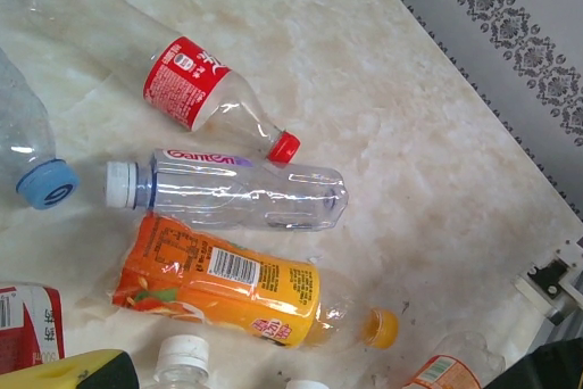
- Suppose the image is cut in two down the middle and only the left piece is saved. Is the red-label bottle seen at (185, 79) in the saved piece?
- Yes.
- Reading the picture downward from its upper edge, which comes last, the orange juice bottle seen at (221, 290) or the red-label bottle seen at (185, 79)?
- The orange juice bottle.
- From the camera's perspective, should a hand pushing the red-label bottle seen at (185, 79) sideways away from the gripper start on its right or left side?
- Right.
